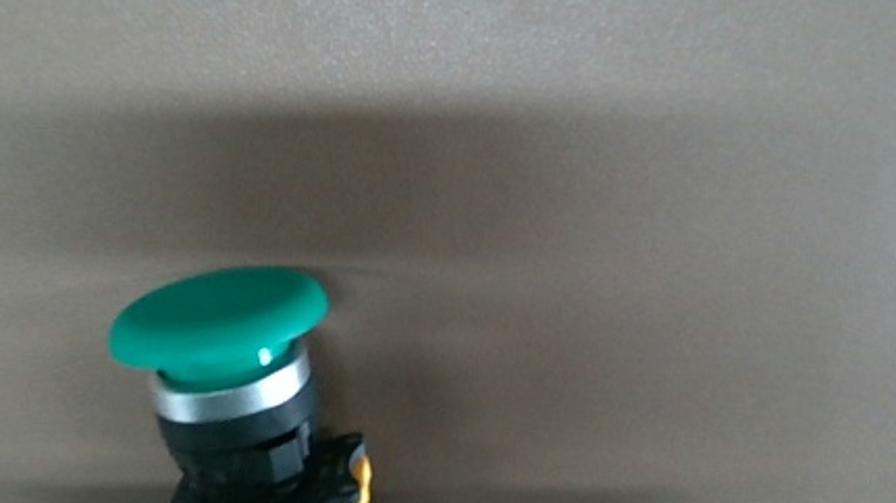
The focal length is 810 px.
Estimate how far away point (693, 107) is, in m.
0.15
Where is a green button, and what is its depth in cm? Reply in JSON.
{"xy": [217, 331], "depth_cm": 13.6}
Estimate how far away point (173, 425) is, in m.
0.14
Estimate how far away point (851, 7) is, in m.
0.15
